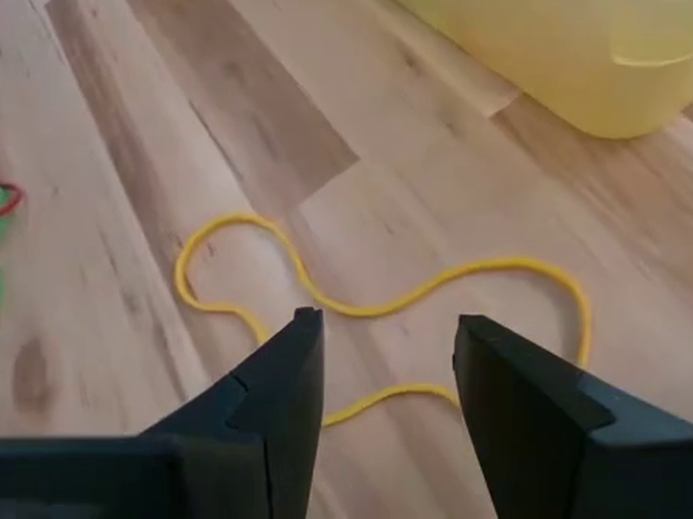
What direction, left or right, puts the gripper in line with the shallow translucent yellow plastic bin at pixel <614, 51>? right
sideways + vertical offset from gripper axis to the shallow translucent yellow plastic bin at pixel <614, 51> right by 53 millimeters, then up by 57 millimeters
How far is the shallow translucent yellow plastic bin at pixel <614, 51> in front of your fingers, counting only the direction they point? approximately 32 millimeters
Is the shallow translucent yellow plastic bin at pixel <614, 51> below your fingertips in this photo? no
